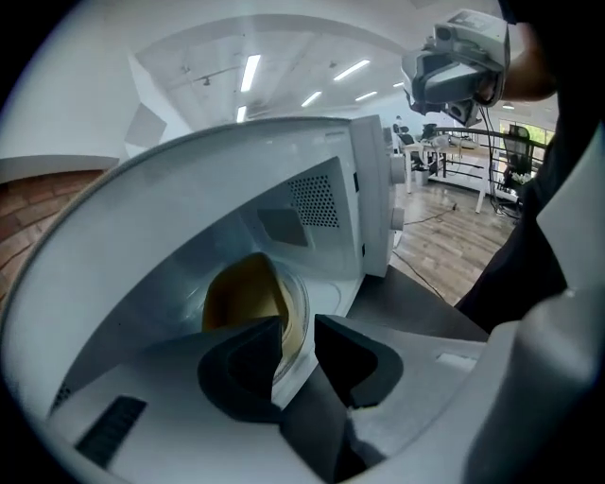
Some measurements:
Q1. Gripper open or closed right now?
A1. The gripper is open, with a gap between its fingers.

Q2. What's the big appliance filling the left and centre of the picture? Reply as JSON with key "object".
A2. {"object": "microwave"}

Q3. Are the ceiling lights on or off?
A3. The ceiling lights are on.

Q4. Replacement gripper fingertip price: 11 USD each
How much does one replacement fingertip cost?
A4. 11 USD

Q5. Say which is nearer to the lens: the spot at (422, 178) or the spot at (314, 264).
A5. The spot at (314, 264).

Q6. Where along the depth axis is the open white microwave located at (371, 189), counting from the camera? (in m)
A6. 0.15 metres.

Q7. Seen from the camera, which is farther off, the spot at (422, 206) or the spot at (362, 140)?
A7. The spot at (422, 206).

